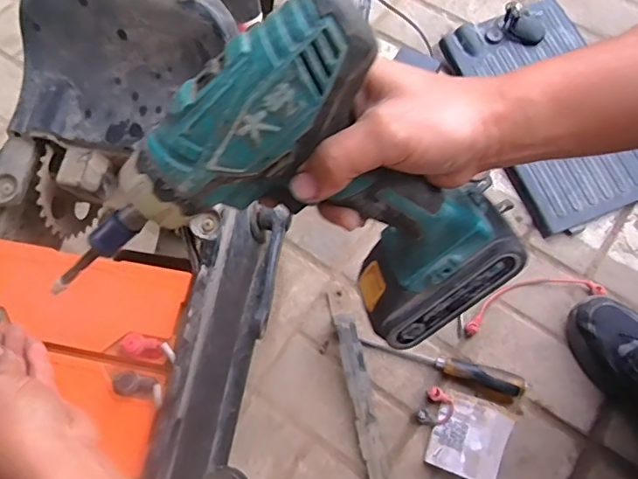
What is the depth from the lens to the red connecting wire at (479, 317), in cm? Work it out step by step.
Edges: (462, 333), (605, 287)
Real size parallel to the image plane ≈ 21.2 cm
Size in pixels = √((605 - 462)² + (333 - 287)²) = 150 px
Focal length ≈ 520 px
Depth = focal length · real size / size in pixels = 520 · 21.2 / 150 = 73.5 cm
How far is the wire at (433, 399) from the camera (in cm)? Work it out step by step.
Edges: (439, 387), (421, 424)
Real size parallel to the image plane ≈ 5.4 cm
Size in pixels = √((439 - 421)² + (424 - 387)²) = 41 px
Depth = focal length · real size / size in pixels = 520 · 5.4 / 41 = 68.5 cm
